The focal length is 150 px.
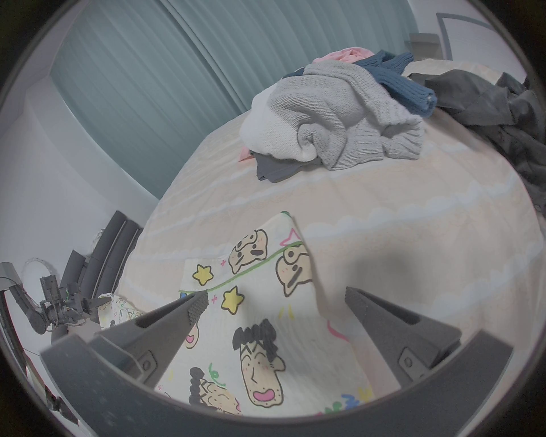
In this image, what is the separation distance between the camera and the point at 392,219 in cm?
10.1

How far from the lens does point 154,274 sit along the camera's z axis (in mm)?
221

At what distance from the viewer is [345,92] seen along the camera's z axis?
0.130m

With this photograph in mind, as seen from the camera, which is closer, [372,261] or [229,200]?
[372,261]

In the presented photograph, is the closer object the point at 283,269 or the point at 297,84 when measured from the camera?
the point at 283,269

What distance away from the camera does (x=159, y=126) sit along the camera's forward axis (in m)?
1.043

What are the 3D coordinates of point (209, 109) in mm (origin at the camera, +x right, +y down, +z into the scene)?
(-535, -922, 1004)

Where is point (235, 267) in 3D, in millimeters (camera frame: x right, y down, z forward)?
(-38, 50, 144)

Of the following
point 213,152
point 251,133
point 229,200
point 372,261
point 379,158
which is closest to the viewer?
point 372,261

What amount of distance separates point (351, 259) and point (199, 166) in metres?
0.544

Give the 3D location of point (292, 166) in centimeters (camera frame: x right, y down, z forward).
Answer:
(2.6, -7.0, 18.9)

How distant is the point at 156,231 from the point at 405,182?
0.510 meters

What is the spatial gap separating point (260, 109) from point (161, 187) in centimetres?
203.2

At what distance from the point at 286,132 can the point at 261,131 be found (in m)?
0.039

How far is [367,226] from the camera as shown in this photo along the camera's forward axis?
110mm

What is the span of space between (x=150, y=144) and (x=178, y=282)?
174.3cm

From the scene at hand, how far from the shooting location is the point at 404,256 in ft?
0.270

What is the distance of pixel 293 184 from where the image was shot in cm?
18.4

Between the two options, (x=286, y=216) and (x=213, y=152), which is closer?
(x=286, y=216)

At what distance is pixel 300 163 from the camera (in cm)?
18.2

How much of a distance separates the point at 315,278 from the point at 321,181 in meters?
0.110

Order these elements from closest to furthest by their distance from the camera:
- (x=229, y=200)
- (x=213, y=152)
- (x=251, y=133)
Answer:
(x=251, y=133)
(x=229, y=200)
(x=213, y=152)

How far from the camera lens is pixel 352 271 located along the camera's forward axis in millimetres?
96
